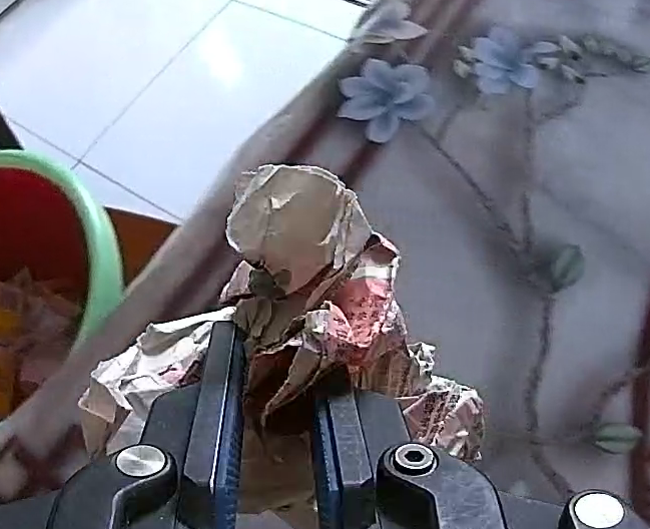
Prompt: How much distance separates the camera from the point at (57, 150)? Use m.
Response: 1.270

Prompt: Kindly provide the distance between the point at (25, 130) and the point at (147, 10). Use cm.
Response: 46.7

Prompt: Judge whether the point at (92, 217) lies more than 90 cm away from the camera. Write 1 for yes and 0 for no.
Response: 0

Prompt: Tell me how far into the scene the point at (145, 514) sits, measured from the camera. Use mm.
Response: 74

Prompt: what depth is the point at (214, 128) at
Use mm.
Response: 1296

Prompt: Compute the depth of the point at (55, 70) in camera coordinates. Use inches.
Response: 54.3

